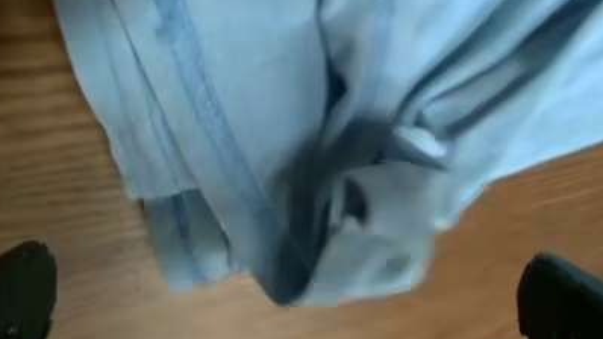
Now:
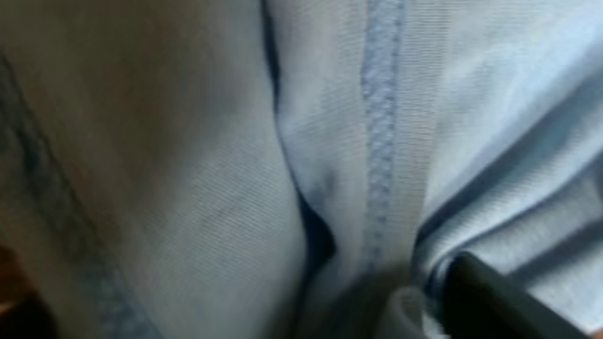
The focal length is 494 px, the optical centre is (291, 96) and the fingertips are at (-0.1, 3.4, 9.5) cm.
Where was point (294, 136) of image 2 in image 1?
[329, 20]
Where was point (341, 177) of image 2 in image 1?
[355, 49]
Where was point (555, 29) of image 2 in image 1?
out of view
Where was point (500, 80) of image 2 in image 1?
out of view
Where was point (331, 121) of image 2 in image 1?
[352, 12]
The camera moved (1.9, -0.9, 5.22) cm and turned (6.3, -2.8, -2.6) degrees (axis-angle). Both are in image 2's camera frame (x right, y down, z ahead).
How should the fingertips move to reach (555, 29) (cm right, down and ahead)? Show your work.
In image 1: out of view, so can't triangulate
Depth ≈ 10.3 cm
Right of the camera = (x − centre x) × depth ÷ focal length = (555 − 291) × 10.3 ÷ 494 = 5.5 cm
Down from the camera = (y − centre y) × depth ÷ focal length = (29 − 96) × 10.3 ÷ 494 = -1.4 cm
Offset = (right, down, depth) − fingertips = (5.5, -1.4, 10.3) − (-0.1, 3.4, 9.5) = (5.6, -4.8, 0.8) cm
Between the fingers? no
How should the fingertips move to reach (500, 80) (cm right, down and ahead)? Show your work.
In image 1: out of view, so can't triangulate
Depth ≈ 10.2 cm
Right of the camera = (x − centre x) × depth ÷ focal length = (500 − 291) × 10.2 ÷ 494 = 4.3 cm
Down from the camera = (y − centre y) × depth ÷ focal length = (80 − 96) × 10.2 ÷ 494 = -0.3 cm
Offset = (right, down, depth) − fingertips = (4.3, -0.3, 10.2) − (-0.1, 3.4, 9.5) = (4.4, -3.7, 0.7) cm
Between the fingers? no
